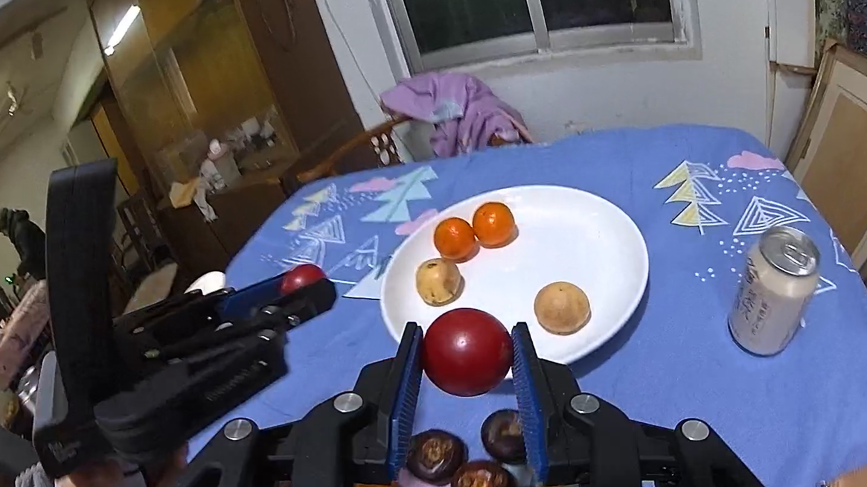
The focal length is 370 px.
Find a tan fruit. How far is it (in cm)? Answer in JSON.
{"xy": [561, 306], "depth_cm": 28.7}
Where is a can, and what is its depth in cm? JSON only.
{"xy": [779, 281], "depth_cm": 18.6}
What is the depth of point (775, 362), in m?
0.21
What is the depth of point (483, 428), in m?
0.24
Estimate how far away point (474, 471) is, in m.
0.21
